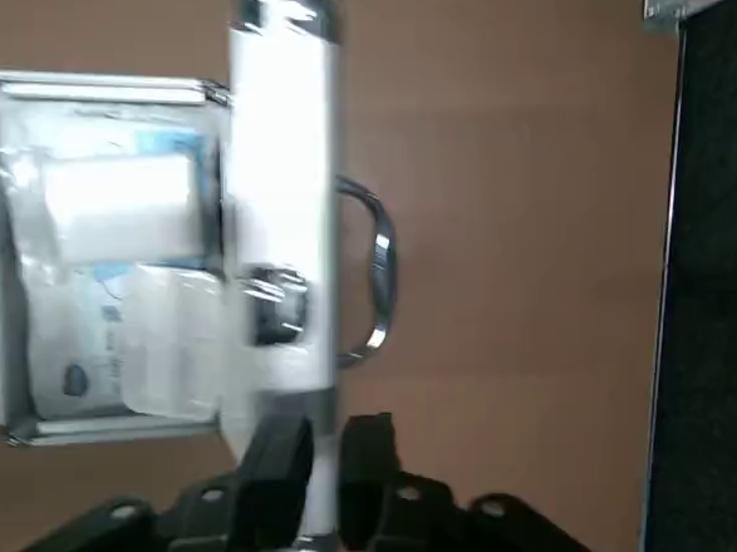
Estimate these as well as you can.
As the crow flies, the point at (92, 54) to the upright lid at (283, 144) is 33 cm.
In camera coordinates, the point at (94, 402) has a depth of 35 cm.
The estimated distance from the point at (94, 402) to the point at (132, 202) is 15 cm.
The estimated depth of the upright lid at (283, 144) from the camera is 18 cm.
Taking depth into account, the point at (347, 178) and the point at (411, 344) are 18 cm apart.
